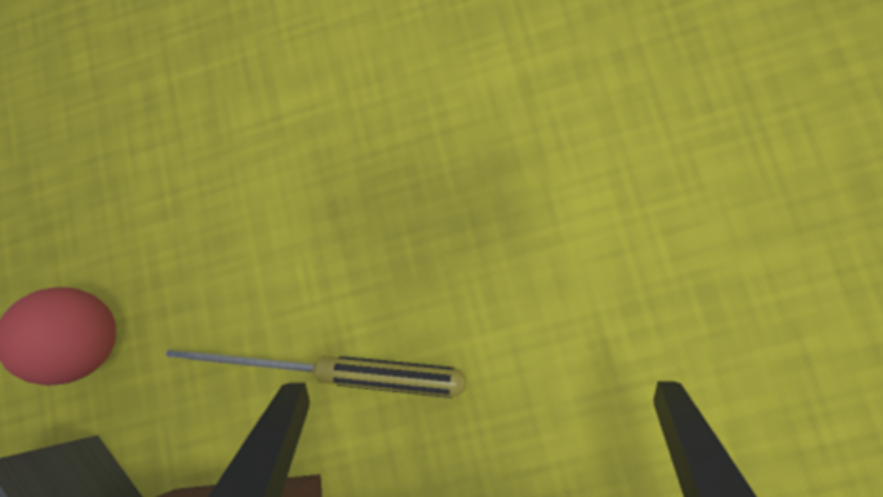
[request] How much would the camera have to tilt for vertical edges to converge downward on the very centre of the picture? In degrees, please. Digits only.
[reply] 15
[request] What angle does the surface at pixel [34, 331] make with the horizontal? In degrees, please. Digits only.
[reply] 23
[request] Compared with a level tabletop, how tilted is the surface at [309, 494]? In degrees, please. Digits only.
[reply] 90
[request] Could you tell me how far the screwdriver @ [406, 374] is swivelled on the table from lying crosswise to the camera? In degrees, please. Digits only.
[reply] 6
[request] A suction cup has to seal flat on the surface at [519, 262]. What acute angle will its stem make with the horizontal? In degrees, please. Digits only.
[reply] 90
